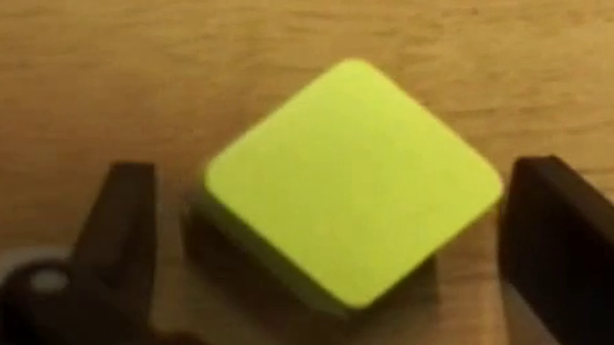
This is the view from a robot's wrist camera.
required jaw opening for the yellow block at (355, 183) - 4.0 centimetres
